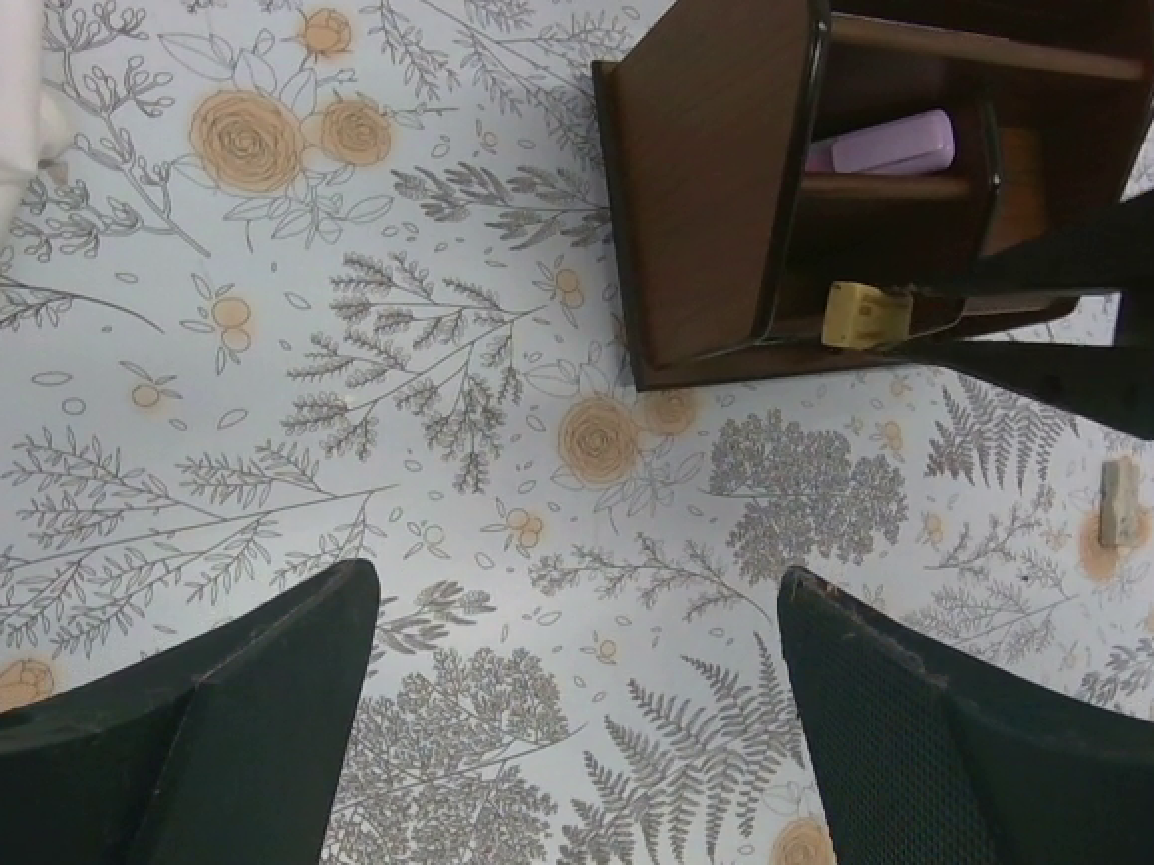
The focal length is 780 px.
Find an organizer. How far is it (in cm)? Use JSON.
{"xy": [734, 240], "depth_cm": 27.9}
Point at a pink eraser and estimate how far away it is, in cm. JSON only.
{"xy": [915, 144], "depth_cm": 29.8}
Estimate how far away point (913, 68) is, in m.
0.272
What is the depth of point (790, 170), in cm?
25.1
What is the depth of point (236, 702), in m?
0.092
